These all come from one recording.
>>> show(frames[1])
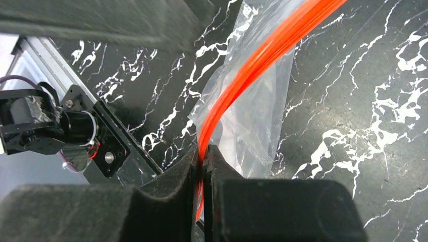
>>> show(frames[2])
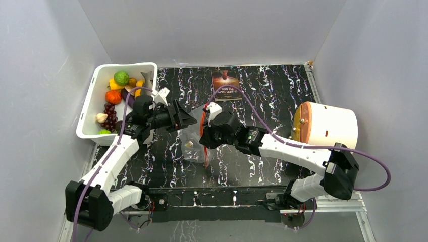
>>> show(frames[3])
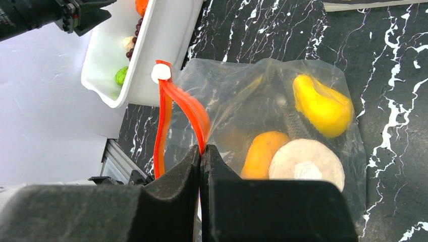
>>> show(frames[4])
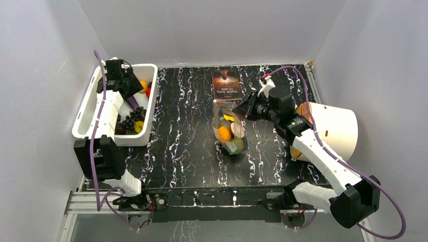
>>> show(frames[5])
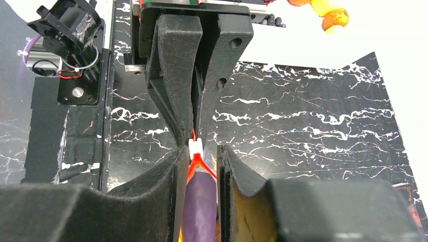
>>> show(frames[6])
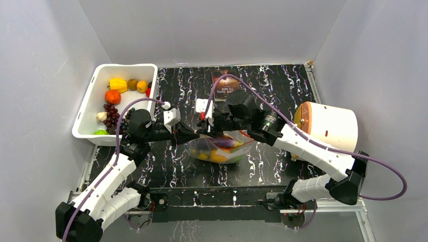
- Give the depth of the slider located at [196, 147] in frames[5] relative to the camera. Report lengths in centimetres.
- 16.1 centimetres
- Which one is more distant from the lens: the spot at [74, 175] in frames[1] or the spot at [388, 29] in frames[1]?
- the spot at [74, 175] in frames[1]
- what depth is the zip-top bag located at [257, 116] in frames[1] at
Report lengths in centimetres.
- 29.5 centimetres
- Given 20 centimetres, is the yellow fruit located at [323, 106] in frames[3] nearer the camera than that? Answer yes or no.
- no
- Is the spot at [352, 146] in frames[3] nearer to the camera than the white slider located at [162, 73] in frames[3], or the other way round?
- the white slider located at [162, 73] in frames[3]
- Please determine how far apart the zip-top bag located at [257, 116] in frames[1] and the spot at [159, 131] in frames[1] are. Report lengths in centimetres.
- 16.1 centimetres
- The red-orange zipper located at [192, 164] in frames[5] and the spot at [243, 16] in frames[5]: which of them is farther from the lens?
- the red-orange zipper located at [192, 164] in frames[5]
